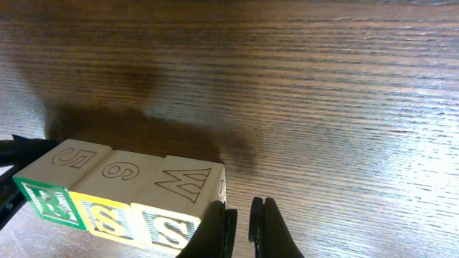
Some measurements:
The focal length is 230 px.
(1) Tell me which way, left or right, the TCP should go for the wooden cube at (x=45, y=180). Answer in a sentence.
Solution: To grasp the wooden cube at (x=45, y=180), the jaws have to slide left.
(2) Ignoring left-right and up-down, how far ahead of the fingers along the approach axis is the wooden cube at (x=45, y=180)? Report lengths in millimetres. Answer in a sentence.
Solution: In the pointing direction, the distance still to close between the jaws and the wooden cube at (x=45, y=180) is 9 millimetres.
